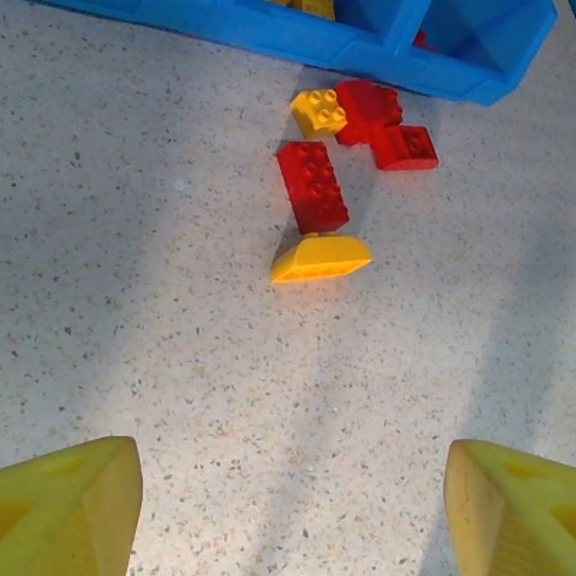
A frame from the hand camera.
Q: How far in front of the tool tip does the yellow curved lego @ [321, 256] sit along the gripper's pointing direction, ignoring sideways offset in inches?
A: Approximately 10.0 inches
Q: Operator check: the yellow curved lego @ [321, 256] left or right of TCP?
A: Right
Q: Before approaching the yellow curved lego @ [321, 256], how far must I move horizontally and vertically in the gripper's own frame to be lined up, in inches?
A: Right by 0.7 inches and down by 3.4 inches
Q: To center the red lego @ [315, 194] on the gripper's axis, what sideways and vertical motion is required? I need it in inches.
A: Right by 0.6 inches and down by 2.4 inches
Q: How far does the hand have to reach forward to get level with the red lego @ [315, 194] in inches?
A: Approximately 11.7 inches
